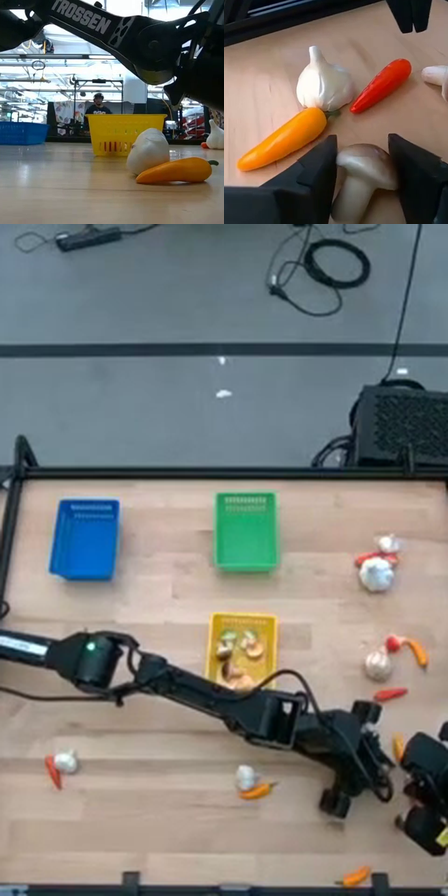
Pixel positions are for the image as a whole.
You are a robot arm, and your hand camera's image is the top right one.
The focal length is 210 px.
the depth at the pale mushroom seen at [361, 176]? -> Close to 8.3 centimetres.
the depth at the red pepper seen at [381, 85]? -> Close to 12.9 centimetres.
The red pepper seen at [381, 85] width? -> 1.5 centimetres wide.
